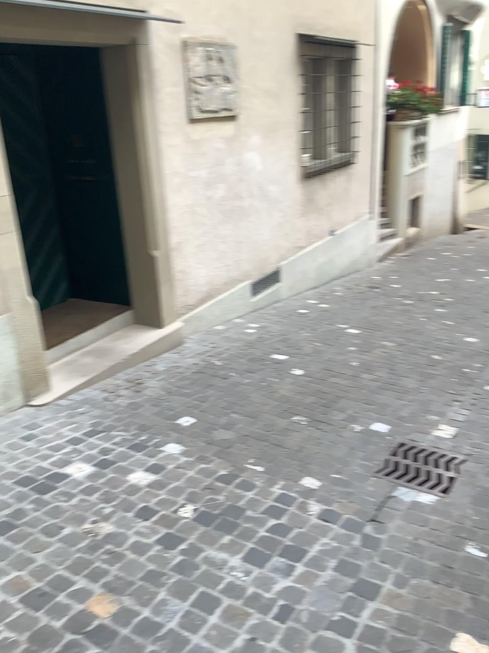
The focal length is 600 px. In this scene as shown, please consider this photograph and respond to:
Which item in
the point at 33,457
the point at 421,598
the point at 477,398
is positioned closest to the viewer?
the point at 421,598

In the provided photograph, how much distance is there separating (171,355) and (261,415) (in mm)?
1232

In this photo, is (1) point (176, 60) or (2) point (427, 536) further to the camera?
(1) point (176, 60)

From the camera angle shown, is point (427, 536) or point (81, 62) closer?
point (427, 536)

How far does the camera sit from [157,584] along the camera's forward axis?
221cm

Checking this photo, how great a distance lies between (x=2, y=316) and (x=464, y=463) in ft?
9.08

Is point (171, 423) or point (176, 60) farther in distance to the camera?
point (176, 60)

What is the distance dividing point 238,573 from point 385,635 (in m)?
0.57

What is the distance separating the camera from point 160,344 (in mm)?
4936

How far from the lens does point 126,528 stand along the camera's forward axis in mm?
2541

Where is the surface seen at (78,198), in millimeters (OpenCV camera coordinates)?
(-1330, -1025, 4775)

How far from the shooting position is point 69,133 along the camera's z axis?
4600 mm

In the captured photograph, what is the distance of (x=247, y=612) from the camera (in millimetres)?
2098

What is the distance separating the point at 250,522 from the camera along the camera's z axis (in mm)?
2625

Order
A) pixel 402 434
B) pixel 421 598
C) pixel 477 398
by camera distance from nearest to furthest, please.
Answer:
pixel 421 598
pixel 402 434
pixel 477 398

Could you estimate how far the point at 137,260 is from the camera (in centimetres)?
478

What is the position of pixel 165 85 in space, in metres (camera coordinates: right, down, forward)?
(-0.63, -1.91, 4.72)

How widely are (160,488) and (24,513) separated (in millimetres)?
608

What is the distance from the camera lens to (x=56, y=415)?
3621 millimetres

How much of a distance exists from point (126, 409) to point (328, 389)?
1402 mm

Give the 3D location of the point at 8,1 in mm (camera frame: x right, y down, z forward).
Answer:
(-1335, -1835, 3348)

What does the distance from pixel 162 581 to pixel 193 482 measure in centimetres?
73

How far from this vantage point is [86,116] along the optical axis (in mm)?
4454
